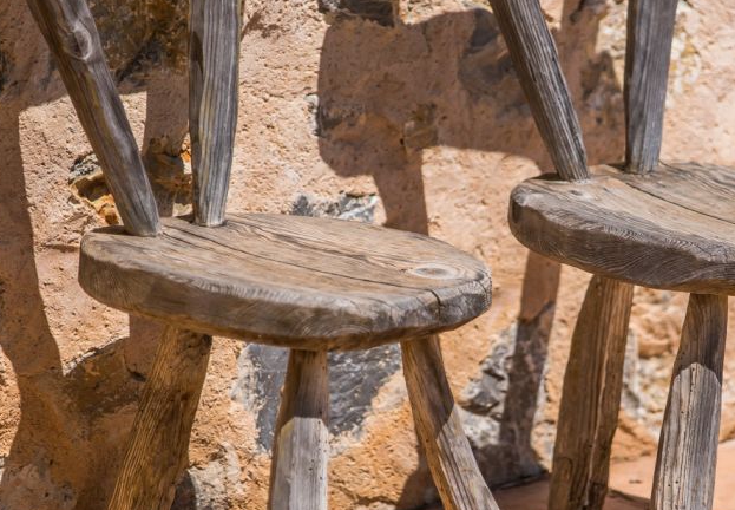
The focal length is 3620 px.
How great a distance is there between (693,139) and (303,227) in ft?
4.63

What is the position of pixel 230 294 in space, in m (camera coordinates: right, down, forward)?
(-0.16, 0.04, 4.11)

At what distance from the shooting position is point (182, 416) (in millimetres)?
4873

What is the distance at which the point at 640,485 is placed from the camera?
6.08m

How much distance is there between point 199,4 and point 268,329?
2.62 ft

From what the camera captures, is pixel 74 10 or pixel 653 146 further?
pixel 653 146

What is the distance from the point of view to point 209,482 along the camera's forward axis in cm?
538

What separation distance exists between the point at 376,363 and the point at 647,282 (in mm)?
1044

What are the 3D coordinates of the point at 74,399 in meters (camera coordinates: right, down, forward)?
(-0.41, 0.20, 5.09)

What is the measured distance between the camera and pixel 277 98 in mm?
5279

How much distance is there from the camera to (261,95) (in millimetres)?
5240

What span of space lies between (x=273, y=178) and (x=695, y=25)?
1.01 meters

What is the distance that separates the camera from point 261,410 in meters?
5.41

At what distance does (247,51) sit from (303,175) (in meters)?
0.26

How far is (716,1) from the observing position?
19.8ft

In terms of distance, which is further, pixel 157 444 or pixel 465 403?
pixel 465 403

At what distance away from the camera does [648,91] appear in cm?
539

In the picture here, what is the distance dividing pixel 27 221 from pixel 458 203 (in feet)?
3.21

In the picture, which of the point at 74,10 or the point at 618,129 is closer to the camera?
the point at 74,10

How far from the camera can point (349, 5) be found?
5354 millimetres

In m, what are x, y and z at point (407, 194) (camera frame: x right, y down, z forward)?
(0.06, -0.09, 5.58)
